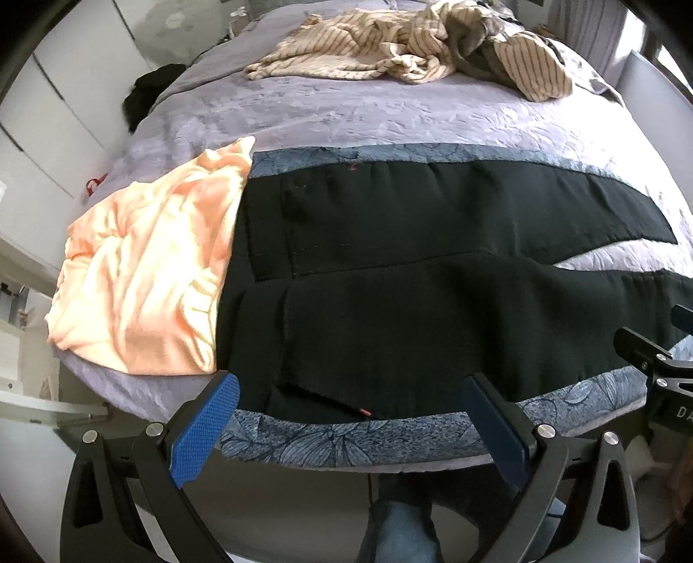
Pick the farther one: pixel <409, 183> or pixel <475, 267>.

pixel <409, 183>

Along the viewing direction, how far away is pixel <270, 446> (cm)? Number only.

17.1

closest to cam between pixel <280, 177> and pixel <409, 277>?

pixel <409, 277>

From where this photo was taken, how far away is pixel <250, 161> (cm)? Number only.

28.8

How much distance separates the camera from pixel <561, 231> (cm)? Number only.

22.2

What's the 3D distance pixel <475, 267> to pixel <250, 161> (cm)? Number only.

28.3

